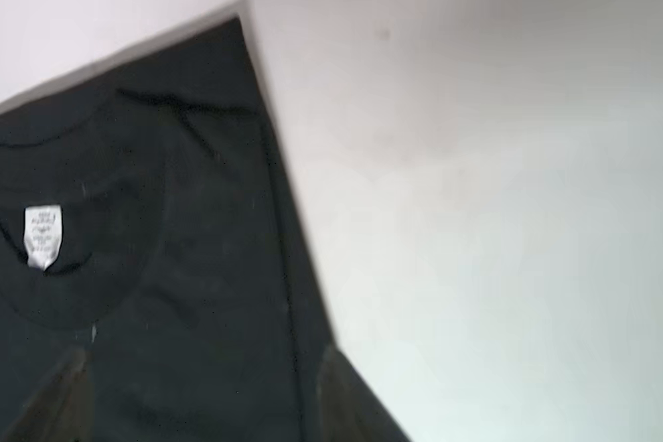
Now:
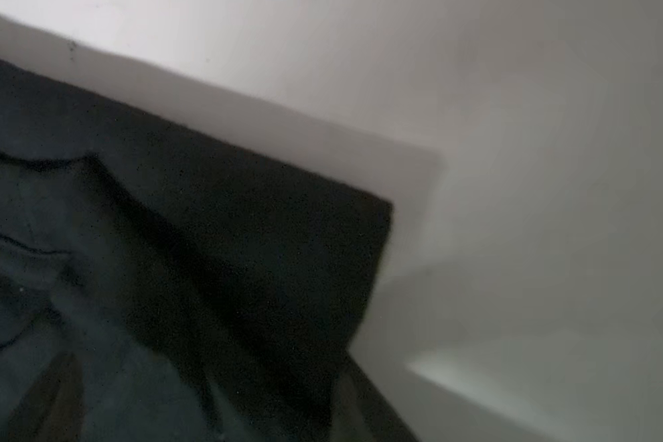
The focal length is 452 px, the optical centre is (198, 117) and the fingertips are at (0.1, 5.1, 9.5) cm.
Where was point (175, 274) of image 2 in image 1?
[171, 106]
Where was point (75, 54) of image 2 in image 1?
[94, 67]
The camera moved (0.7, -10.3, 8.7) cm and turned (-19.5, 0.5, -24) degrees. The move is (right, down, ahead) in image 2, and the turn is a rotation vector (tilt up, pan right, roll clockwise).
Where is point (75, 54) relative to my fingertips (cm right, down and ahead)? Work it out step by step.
In image 1: (94, 67)
Lens distortion: small
With the camera's turn undone = (94, 67) rotated by (19.5, -0.5, 24) degrees = (145, -143)
Disparity in y = -143 - 54 = -197 px
Pixels from centre = -143 - 117 = -260 px
Depth = (focal length * move down - pixels from centre * move ahead) / disparity = (452 * (-10.3) - (-260) * 8.7) / (-197) = (-4655.6 - (-2262)) / (-197) = -2393.6 / (-197) = 12.2 cm
Right of the camera = (x - centre x) * depth / focal length = (75 - 198) * 12.2 / 452 = -3.3 cm
Down from the camera = (y - centre y) * depth / focal length = (54 - 117) * 12.2 / 452 = -1.7 cm
Offset = (right, down, depth) - fingertips = (-3.3, -1.7, 12.2) - (0.1, 5.1, 9.5) = (-3.4, -6.8, 2.7) cm
Would closing now pinch that exact spot? no
